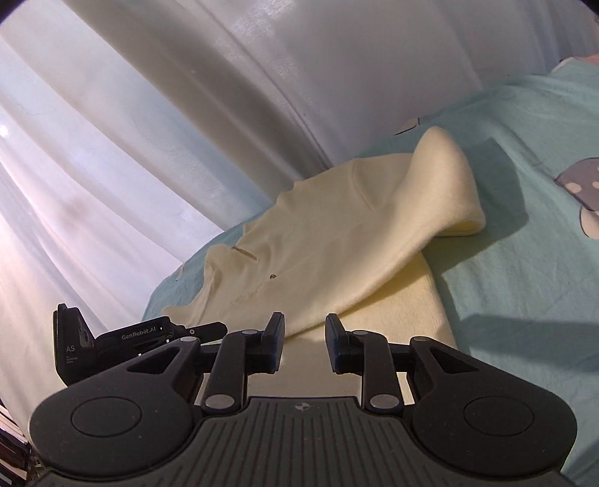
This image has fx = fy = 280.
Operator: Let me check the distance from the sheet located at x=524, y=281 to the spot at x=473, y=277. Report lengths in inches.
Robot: It comes to 1.5 in.
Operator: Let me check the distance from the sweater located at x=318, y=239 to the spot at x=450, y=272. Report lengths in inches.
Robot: It comes to 7.0 in.
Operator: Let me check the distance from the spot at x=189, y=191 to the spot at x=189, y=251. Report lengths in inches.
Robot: It comes to 8.1 in.
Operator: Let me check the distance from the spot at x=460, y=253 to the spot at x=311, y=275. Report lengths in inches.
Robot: It comes to 6.1 in.
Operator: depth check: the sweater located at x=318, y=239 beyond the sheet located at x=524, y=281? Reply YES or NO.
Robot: YES
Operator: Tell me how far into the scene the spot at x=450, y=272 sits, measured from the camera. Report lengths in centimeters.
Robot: Maybe 18.1 cm.
